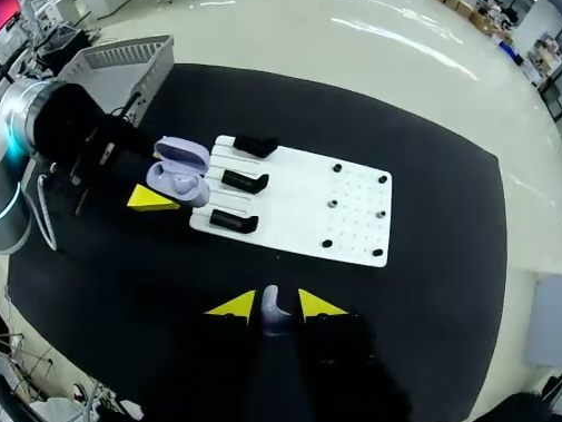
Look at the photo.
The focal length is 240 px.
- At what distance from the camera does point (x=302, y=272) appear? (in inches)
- I'd estimate 12.5 in.
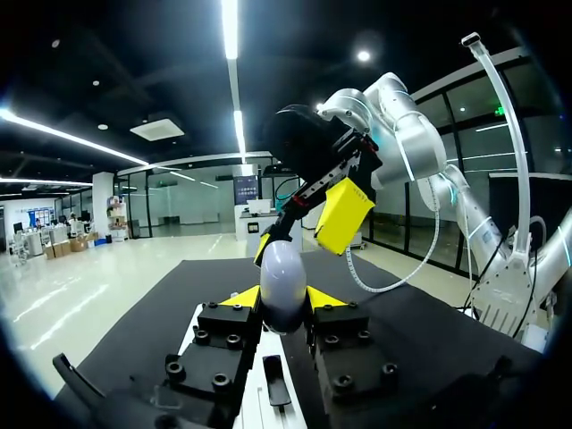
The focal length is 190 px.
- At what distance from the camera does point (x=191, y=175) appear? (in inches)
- I'd estimate 180.7 in.
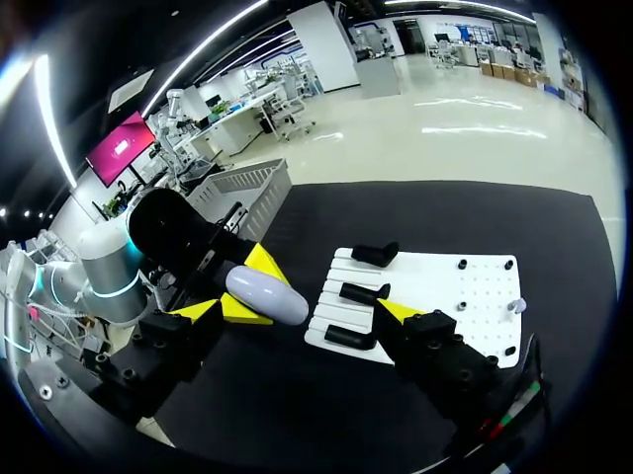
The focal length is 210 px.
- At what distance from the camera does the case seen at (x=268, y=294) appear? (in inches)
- I'd estimate 4.5 in.
